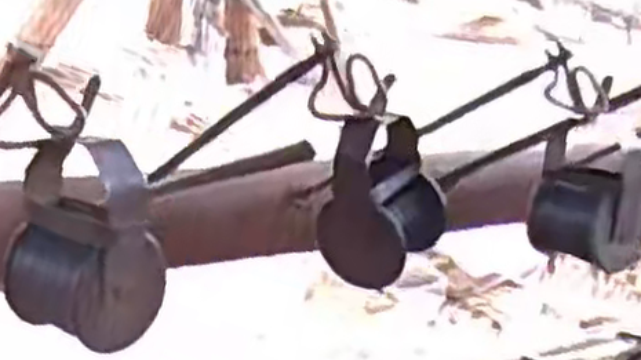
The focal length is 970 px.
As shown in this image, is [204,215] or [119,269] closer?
[119,269]

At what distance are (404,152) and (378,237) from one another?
0.048 m

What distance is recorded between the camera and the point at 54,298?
0.346 metres

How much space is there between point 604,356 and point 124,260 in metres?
0.772

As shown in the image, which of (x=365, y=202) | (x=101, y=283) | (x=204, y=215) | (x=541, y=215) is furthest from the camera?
(x=204, y=215)

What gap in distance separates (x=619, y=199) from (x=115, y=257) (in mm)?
286

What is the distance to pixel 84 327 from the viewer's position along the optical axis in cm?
34.5

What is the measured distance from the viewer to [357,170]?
0.431 m

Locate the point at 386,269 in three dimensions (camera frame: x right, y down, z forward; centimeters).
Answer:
(3.0, 4.1, 44.6)

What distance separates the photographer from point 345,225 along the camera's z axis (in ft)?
1.443

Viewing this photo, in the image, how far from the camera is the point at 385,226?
0.437 metres

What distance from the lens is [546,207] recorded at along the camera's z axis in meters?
0.539

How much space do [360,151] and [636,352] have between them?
0.677m

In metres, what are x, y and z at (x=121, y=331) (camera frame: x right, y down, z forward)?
(-0.074, 0.057, 0.361)

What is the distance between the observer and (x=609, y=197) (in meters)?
0.522

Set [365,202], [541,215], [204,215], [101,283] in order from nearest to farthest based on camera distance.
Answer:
[101,283], [365,202], [541,215], [204,215]

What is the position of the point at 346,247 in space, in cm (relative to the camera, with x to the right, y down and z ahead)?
(1.2, 3.1, 44.4)

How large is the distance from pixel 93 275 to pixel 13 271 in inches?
1.58

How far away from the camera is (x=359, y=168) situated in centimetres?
43.0

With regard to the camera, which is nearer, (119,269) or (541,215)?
(119,269)

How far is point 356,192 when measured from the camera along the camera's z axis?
433 millimetres

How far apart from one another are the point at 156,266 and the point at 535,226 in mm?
254

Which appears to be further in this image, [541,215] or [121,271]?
[541,215]
